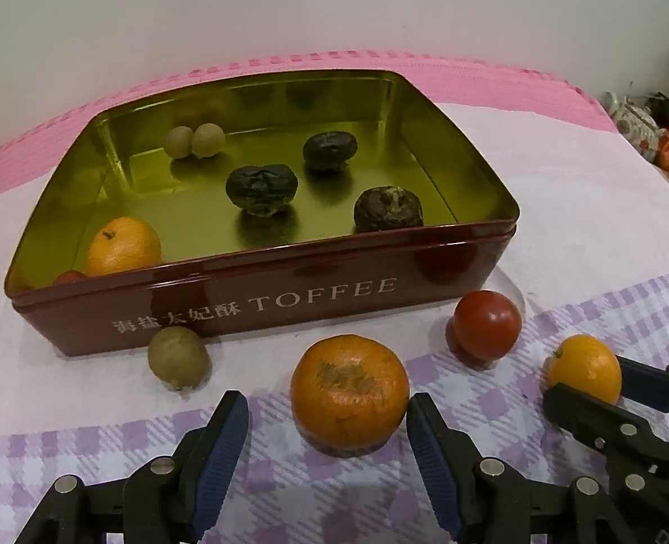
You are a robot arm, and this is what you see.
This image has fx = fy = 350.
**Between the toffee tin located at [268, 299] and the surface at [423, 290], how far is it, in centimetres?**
Around 6.9 centimetres

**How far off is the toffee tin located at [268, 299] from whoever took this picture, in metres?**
Around 0.134 metres

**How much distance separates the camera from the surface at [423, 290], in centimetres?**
Around 15.4 centimetres

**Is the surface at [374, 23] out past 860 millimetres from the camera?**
No

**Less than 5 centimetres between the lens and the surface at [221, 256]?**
No

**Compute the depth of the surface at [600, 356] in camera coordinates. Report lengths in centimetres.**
Around 11.8 centimetres

